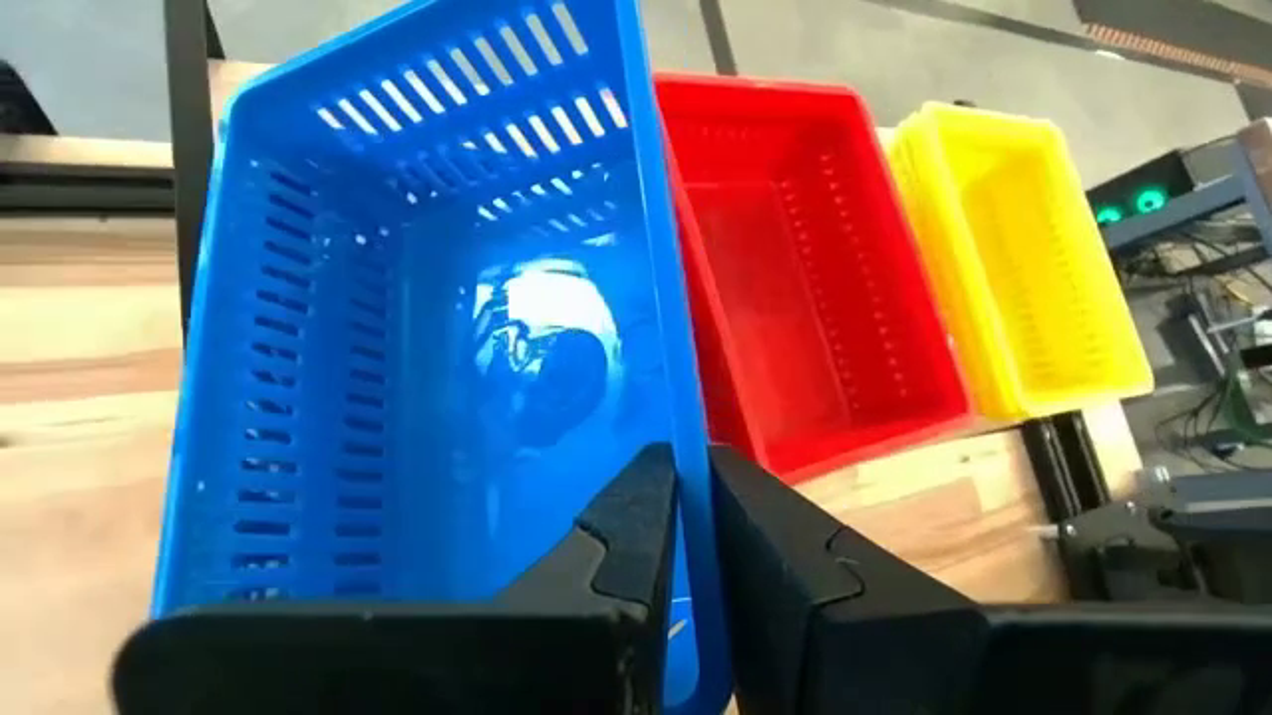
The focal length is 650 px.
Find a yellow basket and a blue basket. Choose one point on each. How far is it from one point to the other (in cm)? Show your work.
Yellow basket: pixel (1036, 310), depth ≈ 37.9 cm
Blue basket: pixel (372, 410), depth ≈ 20.6 cm
Gap across the image ≈ 32.4 cm
Depth gap = 37.9 - 20.6 = 17.3 cm
Distance = √(gap across the image² + depth gap²) = √(32.4² + 17.3²) = 36.7 cm
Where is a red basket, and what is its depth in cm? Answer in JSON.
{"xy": [831, 380], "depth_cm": 33.1}
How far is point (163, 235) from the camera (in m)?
0.348
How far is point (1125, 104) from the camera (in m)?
2.837
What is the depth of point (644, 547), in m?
0.069
